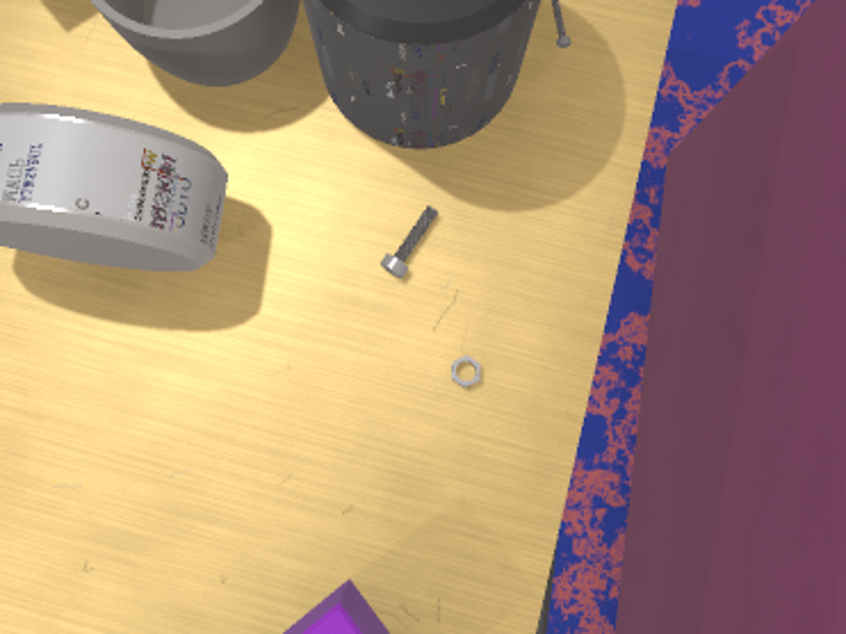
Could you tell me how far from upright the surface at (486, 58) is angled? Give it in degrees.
approximately 0°
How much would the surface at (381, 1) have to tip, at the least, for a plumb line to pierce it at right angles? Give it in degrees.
approximately 0°
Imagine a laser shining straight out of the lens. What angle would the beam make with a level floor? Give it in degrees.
approximately 84°
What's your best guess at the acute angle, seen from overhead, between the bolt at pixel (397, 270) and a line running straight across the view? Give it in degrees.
approximately 56°
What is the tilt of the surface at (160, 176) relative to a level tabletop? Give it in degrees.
approximately 46°
